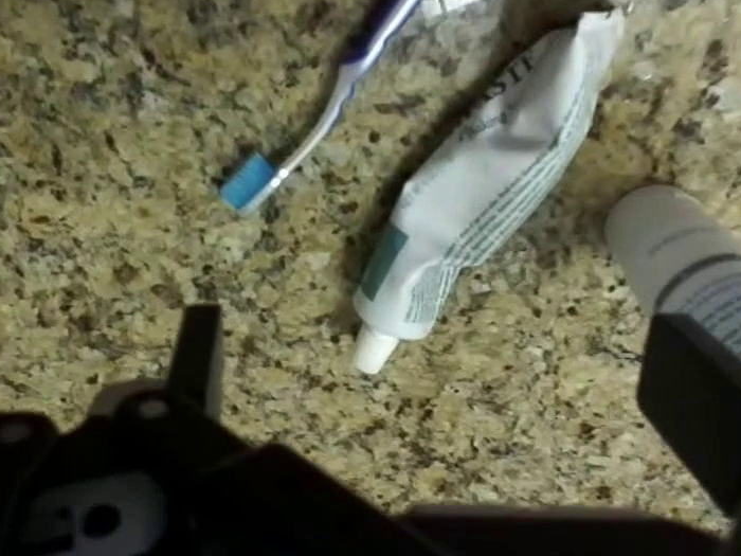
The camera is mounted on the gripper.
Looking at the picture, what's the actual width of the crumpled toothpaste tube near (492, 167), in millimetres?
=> 42 millimetres.
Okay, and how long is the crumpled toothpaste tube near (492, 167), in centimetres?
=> 14.7 centimetres.
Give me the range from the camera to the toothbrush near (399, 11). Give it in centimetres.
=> 26.9 centimetres.
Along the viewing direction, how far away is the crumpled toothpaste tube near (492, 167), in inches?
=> 11.0 inches.
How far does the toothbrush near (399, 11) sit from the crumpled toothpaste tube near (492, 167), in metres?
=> 0.065 metres.
